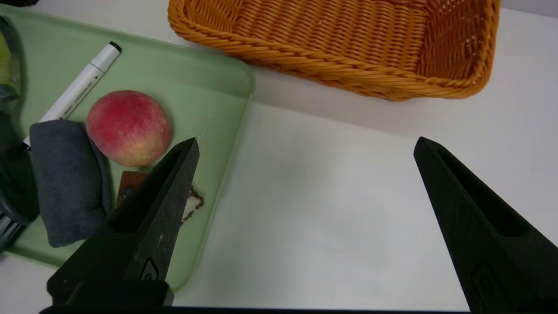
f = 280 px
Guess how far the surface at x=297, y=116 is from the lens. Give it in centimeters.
32.3 cm, roughly.
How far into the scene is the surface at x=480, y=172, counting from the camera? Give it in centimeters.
I'd estimate 30.8 cm.
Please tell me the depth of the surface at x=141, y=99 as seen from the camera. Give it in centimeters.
Approximately 26.5 cm.
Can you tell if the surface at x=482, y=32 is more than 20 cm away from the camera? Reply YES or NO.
YES
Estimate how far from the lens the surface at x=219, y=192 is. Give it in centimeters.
I'd estimate 29.5 cm.
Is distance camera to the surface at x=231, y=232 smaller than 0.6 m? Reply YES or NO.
YES
